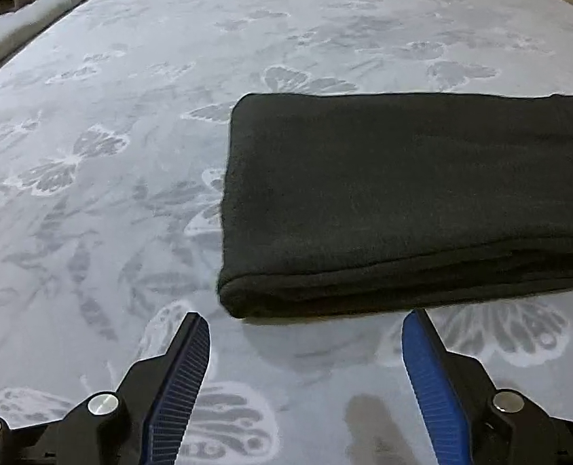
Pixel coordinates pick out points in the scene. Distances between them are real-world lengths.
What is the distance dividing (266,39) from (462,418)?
0.542 meters

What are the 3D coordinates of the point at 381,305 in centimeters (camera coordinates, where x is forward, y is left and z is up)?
(21.0, -4.9, -3.7)

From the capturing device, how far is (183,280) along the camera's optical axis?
9.21 inches

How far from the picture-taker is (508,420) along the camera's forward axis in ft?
0.220

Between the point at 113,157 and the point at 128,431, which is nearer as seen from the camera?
the point at 128,431

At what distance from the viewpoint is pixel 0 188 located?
1.036 ft

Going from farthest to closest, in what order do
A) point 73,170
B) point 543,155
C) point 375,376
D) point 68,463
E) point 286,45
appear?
1. point 286,45
2. point 73,170
3. point 543,155
4. point 375,376
5. point 68,463

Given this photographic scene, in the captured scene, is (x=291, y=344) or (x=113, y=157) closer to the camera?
(x=291, y=344)

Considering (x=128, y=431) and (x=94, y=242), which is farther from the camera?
(x=94, y=242)

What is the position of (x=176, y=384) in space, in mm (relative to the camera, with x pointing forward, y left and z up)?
(90, 26, -35)

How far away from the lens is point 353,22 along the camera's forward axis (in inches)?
22.29

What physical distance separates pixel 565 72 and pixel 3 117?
2.438 ft

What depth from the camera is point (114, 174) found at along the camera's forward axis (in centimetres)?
31.4

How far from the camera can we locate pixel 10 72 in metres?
0.553

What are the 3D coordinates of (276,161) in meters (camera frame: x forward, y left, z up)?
(0.251, 0.006, 0.042)

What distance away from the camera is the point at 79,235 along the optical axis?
264 millimetres

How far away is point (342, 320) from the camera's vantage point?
0.210 m

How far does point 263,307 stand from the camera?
0.681 feet

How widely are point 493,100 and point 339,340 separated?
0.235m

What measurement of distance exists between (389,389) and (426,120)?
0.647 feet

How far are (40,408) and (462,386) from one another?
19.7 cm

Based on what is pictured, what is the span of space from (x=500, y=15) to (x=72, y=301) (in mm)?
802

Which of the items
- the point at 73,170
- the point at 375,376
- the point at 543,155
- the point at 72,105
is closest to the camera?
the point at 375,376
